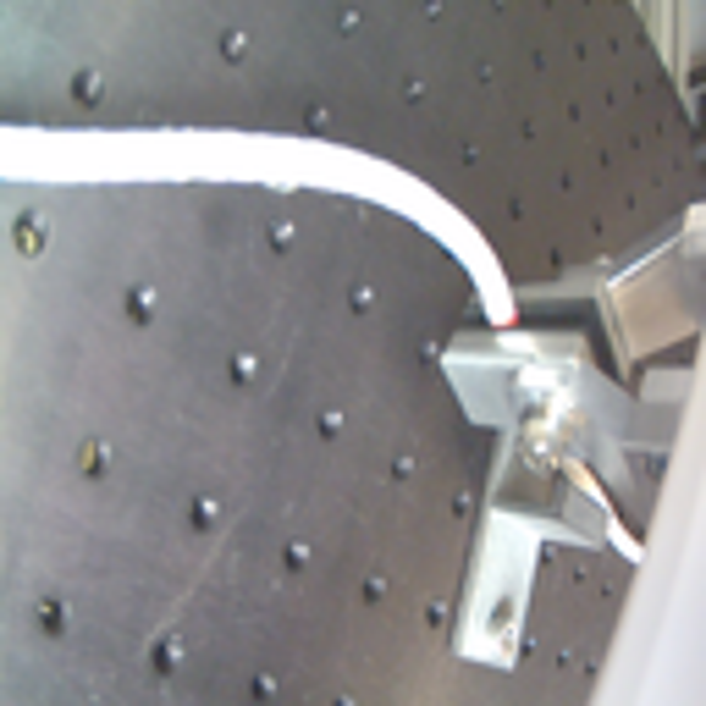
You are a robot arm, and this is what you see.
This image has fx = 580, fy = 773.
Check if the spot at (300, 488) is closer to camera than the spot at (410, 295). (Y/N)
Y
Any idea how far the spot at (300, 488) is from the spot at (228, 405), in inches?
0.9
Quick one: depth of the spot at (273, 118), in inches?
5.1
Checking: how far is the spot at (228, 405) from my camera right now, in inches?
4.8
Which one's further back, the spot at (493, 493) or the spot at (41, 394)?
spot at (493, 493)
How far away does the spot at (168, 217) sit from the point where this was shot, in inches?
4.5
